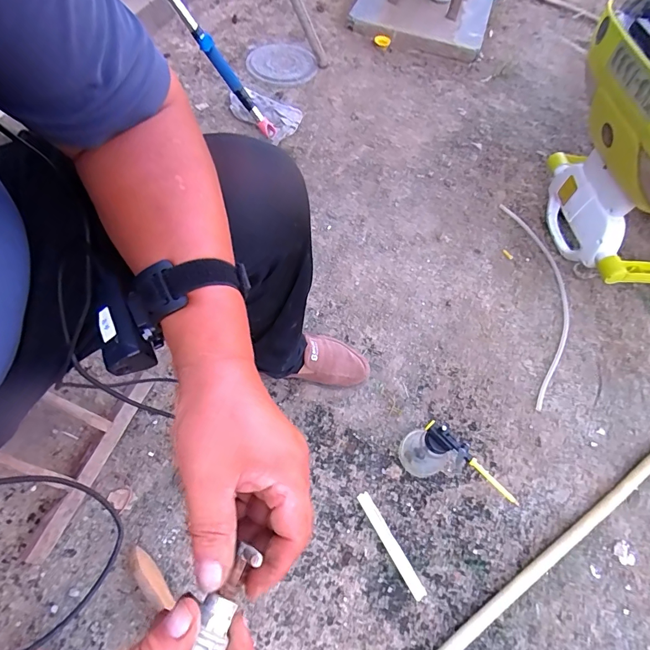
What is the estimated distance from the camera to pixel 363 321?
0.871m

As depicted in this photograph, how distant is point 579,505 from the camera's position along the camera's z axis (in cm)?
67.8

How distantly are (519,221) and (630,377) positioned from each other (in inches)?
17.44

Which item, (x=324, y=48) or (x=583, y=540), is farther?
(x=324, y=48)

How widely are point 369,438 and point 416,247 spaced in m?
0.490

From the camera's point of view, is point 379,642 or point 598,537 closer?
point 379,642

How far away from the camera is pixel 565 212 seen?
0.891 metres

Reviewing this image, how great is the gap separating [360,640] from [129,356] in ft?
1.878

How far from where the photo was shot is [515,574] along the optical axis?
0.628 m

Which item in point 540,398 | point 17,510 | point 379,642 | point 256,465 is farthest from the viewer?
point 540,398

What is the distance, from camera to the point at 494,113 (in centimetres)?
122.2

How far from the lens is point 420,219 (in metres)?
1.033

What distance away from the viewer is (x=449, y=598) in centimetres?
61.6

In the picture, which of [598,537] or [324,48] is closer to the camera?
[598,537]

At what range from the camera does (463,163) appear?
1.142m

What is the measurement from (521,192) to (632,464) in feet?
2.260

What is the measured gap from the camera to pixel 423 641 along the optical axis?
0.586 metres

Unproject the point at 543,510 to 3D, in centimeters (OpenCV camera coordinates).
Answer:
(37.4, 31.7, 67.6)

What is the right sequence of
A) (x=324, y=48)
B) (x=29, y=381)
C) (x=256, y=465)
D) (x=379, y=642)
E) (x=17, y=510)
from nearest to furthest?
(x=256, y=465)
(x=29, y=381)
(x=379, y=642)
(x=17, y=510)
(x=324, y=48)

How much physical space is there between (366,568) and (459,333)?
0.488 meters

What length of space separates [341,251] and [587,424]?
0.631 meters

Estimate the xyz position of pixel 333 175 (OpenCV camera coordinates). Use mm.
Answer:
(23, -426, 1123)

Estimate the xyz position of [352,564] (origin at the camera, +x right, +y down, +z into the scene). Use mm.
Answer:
(45, 385, 635)
